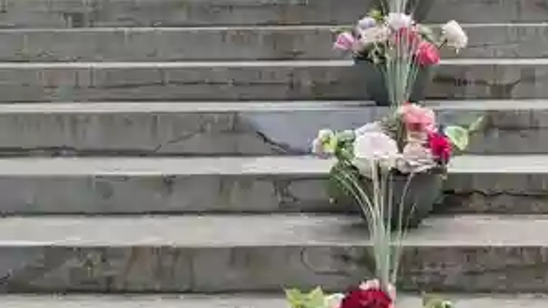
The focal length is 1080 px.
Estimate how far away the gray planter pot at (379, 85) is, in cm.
439.5
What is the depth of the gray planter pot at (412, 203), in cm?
357.6
